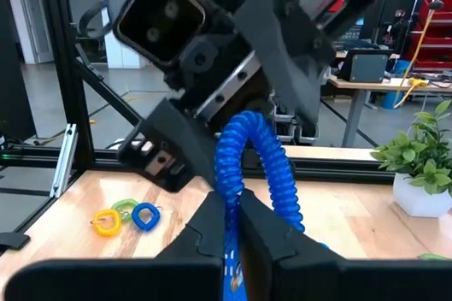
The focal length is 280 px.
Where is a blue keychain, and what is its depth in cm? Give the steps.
Pixel: (145, 227)
Endpoints: (136, 225), (154, 207)
Size in pixels = sqrt((154 - 136)^2 + (225 - 207)^2) = 25 px
Physical size: about 4.1 cm
Depth = focal length * physical size / size in pixels = 280 * 4.1 / 25 = 45.9 cm
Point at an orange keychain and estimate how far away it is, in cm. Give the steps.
Pixel: (108, 213)
Endpoints: (94, 227), (120, 218)
Size in pixels = sqrt((120 - 94)^2 + (227 - 218)^2) = 28 px
Physical size: about 4.2 cm
Depth = focal length * physical size / size in pixels = 280 * 4.2 / 28 = 42.0 cm
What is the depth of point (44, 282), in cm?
3.4
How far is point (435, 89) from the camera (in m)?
1.90
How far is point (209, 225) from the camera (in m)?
0.07
